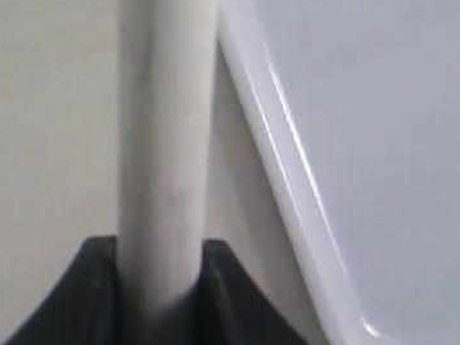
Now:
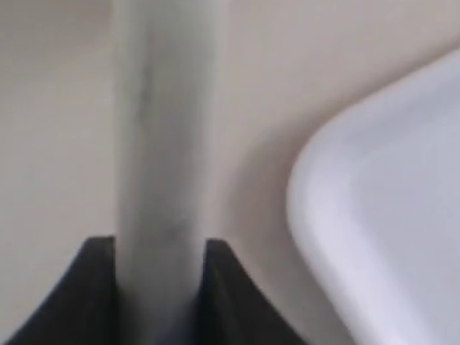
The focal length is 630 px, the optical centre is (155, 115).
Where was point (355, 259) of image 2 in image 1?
[238, 9]
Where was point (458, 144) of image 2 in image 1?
out of view
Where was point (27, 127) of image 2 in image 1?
out of view
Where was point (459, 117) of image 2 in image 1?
out of view
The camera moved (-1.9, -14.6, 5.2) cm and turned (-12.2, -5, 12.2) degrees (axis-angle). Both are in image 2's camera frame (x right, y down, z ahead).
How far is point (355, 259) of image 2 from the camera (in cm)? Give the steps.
Match in image 1: (238, 9)
Lens distortion: small
Corrected for the turn = (238, 9) rotated by (12.2, 5, -12.2) degrees = (260, -161)
Parallax in y = -161 - 259 = -420 px
Pixels from centre = -161 - 115 = -276 px
Depth = (focal length * move down - pixels from centre * move ahead) / parallax = (630 * (-14.6) - (-276) * 5.2) / (-420) = (-9198 - (-1435.2)) / (-420) = -7762.8 / (-420) = 18.5 cm
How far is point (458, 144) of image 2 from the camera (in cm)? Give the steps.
Match in image 1: out of view, so can't triangulate
Estimated depth ≈ 18.3 cm
